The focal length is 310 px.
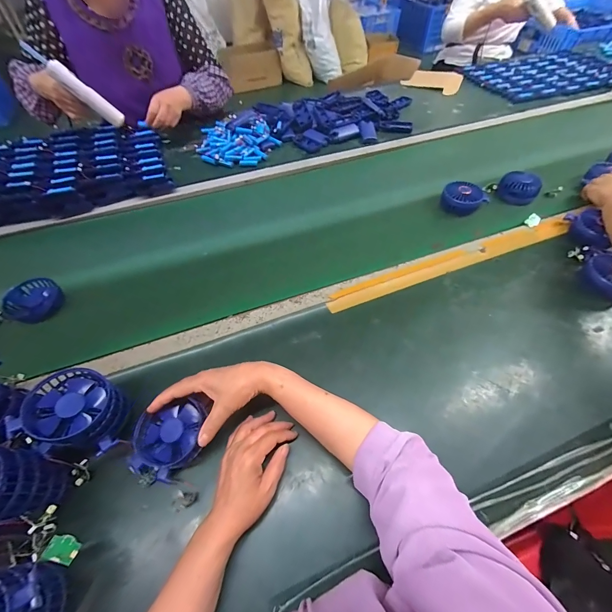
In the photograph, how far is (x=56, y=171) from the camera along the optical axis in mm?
732

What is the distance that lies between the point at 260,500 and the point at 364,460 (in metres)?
0.135

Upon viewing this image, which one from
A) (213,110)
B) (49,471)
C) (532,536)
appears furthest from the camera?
(213,110)

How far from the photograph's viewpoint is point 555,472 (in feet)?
1.353

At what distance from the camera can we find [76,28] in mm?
792

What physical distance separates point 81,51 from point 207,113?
33.6 cm

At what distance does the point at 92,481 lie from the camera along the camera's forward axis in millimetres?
412

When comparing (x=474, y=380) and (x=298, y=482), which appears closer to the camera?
(x=298, y=482)

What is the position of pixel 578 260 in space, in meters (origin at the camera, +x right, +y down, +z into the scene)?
(0.530, -0.088, 0.602)

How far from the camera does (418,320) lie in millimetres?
553

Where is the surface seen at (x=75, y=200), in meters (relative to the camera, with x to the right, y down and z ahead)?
(-0.563, -0.256, 0.741)

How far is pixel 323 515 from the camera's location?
1.322 feet

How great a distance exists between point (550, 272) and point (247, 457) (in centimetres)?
63.9

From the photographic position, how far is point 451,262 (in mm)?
623

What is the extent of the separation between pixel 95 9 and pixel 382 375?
1.161 metres

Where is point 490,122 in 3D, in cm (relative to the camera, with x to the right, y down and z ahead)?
(54.8, -54.2, 91.6)

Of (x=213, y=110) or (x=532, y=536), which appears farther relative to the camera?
(x=213, y=110)

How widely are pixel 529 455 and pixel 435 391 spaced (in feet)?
0.452

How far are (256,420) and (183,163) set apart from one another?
746mm

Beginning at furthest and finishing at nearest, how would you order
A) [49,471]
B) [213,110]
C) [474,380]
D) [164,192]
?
[213,110] > [164,192] > [474,380] > [49,471]

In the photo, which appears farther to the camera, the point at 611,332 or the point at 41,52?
the point at 41,52

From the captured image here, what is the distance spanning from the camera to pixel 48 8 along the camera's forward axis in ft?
2.504

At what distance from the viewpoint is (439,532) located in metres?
0.246
